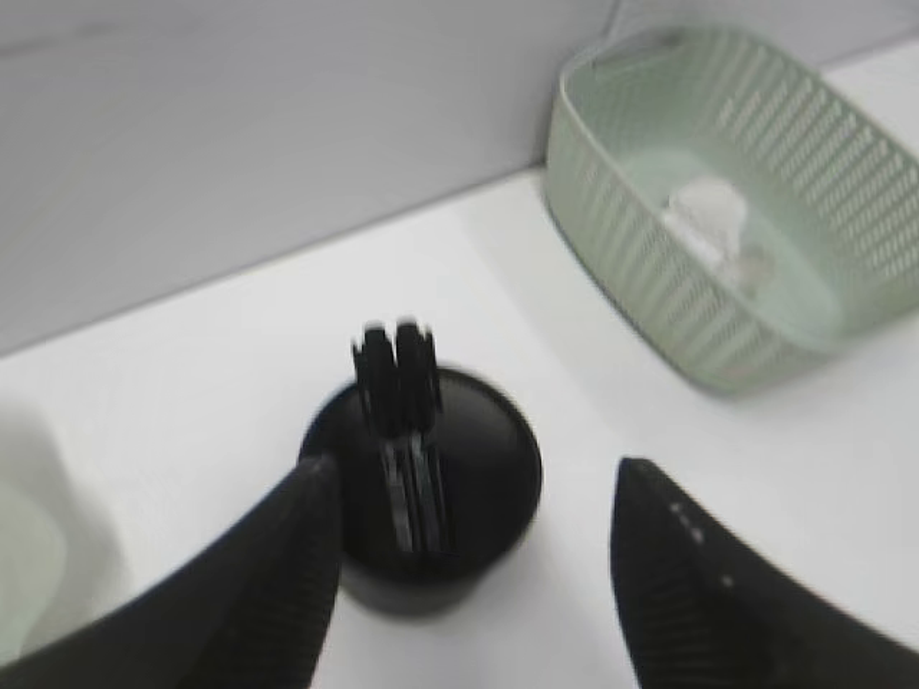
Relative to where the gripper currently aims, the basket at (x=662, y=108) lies 12 cm to the right and 4 cm up.
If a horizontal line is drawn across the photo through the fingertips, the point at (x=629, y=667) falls below it.
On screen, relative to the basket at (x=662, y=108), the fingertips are lower.
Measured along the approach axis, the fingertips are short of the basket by 37 cm.
